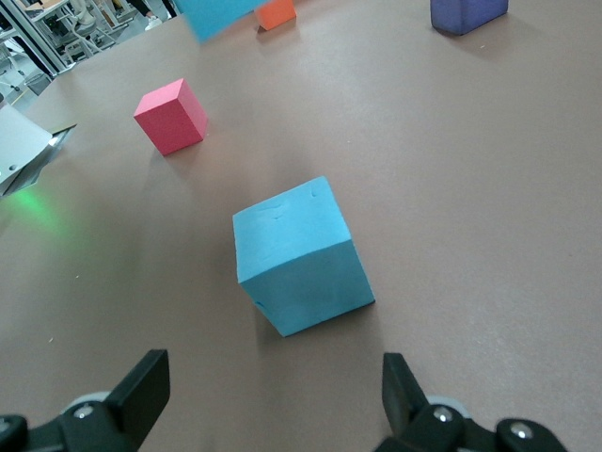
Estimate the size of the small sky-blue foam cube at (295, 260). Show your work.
Physical span ≈ 8.2 cm
Edge pixels: (271, 198), (320, 322)
Span in pixels = √((320 - 271)² + (322 - 198)²) = 133 px
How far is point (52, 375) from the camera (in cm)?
27.5
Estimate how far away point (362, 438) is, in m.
0.175
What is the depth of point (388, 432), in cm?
17.3
